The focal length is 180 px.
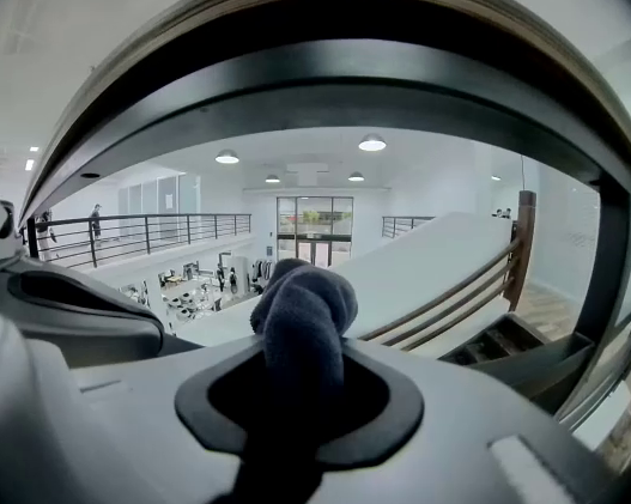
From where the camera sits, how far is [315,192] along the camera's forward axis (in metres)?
7.454

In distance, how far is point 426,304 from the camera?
1.526 metres

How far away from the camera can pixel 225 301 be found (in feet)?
22.497

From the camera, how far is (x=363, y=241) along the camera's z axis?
764.7 cm

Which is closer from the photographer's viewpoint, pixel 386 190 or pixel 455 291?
pixel 455 291

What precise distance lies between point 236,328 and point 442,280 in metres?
2.209

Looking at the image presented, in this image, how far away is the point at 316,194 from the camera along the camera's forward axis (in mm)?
7494

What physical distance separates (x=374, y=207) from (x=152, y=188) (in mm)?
8582

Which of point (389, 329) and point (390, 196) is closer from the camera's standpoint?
point (389, 329)

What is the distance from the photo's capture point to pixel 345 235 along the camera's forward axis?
7837 millimetres

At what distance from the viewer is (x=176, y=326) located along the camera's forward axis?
394.9cm

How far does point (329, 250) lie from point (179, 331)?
259.91 inches

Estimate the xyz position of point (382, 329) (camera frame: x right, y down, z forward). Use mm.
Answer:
(641, 739, 1611)

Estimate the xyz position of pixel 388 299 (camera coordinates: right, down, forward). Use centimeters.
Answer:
(67.2, 44.0, 159.0)

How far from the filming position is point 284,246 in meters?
8.218

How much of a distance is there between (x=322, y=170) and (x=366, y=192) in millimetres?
2311

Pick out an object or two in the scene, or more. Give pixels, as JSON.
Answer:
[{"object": "bunched dark blue fabric cloth", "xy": [302, 310]}]

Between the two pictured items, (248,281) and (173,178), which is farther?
(248,281)
